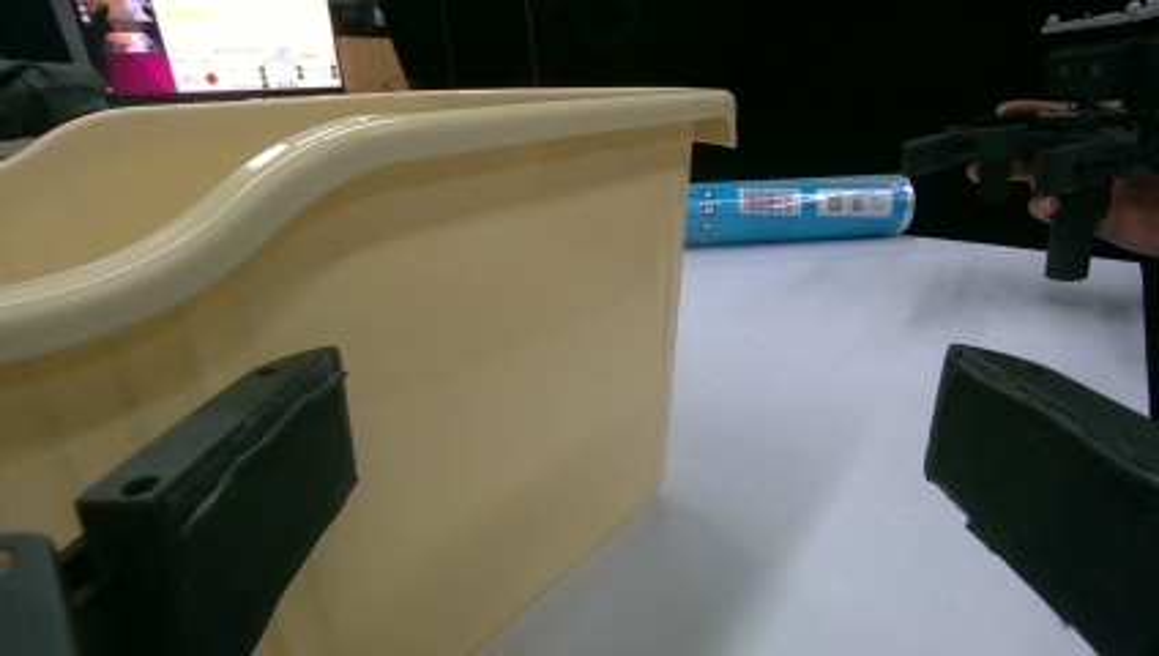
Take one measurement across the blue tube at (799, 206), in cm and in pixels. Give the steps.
Physical span ≈ 5.6 cm
Opposite edges: (799, 178), (801, 238)
Span in the image = √((801 − 799)² + (238 − 178)²) = 60 px
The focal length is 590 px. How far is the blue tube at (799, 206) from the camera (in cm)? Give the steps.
Distance from the camera = focal length × physical span / span in the image = 590 × 5.6 / 60 = 55.1 cm
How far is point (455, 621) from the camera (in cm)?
16.6
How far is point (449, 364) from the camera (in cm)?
13.8
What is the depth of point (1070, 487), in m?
0.067
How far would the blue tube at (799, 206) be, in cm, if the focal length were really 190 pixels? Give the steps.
Distance from the camera = focal length × physical span / span in the image = 190 × 5.6 / 60 = 17.7 cm
